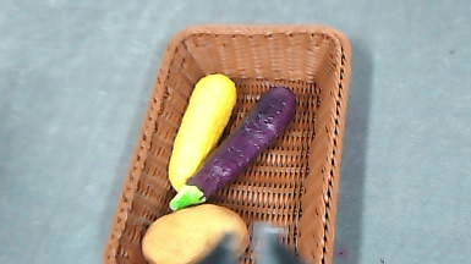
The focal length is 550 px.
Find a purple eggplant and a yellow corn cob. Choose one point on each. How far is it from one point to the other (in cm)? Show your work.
Purple eggplant: at (251, 141), depth ≈ 52.1 cm
Yellow corn cob: at (202, 128), depth ≈ 53.3 cm
Offset across the image ≈ 4.9 cm
Depth offset = 53.3 - 52.1 = 1.2 cm
Distance = √(offset across the image² + depth offset²) = √(4.9² + 1.2²) = 5.0 cm
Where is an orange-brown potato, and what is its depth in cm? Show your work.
Pixel: (192, 237)
Opposite edges: (144, 254), (243, 220)
Size in the image = √((243 - 144)² + (254 - 220)²) = 105 px
Physical size ≈ 8.9 cm
Distance = focal length · physical size / size in the image = 550 · 8.9 / 105 = 46.6 cm
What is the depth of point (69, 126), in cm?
62.9
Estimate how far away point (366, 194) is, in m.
0.532
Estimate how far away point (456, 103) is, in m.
0.569
